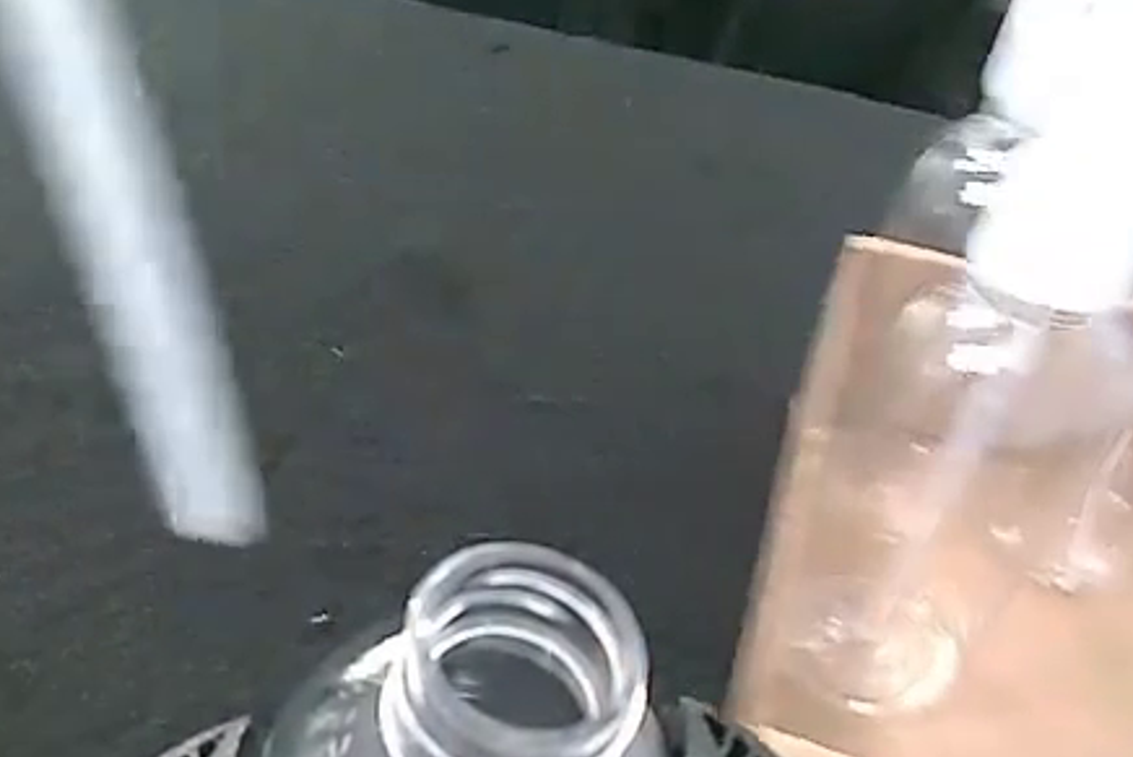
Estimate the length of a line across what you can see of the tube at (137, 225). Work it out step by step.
Physical span ≈ 3.5 cm
Opposite edges: (67, 249), (185, 209)
Span in the image = √((185 − 67)² + (249 − 209)²) = 125 px
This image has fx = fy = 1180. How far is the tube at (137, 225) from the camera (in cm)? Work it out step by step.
Depth = focal length × physical span ÷ span in the image = 1180 × 3.5 ÷ 125 = 33.0 cm
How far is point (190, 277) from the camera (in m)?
0.319
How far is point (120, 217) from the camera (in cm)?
33.4
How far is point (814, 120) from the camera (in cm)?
36.6
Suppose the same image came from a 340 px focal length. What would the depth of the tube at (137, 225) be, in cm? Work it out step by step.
Depth = focal length × physical span ÷ span in the image = 340 × 3.5 ÷ 125 = 9.5 cm
